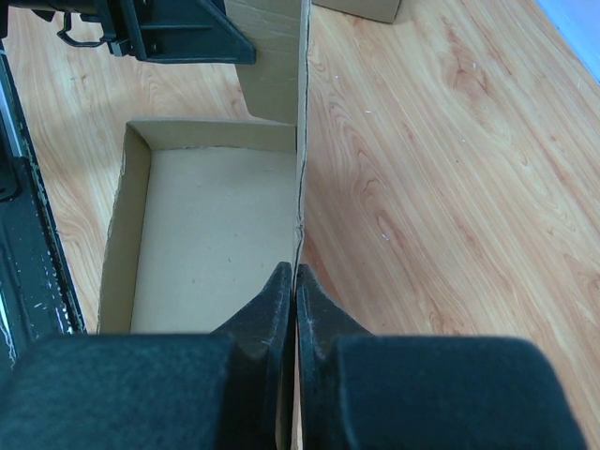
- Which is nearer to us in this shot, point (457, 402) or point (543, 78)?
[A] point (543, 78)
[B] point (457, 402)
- B
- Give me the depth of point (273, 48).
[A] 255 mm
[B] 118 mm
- A
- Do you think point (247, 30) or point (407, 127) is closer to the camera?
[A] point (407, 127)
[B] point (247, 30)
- B
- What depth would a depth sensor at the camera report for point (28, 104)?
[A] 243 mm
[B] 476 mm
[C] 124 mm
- B
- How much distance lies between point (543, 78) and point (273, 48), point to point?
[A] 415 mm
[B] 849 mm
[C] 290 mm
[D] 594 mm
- A
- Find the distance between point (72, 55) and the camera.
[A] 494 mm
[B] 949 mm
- A
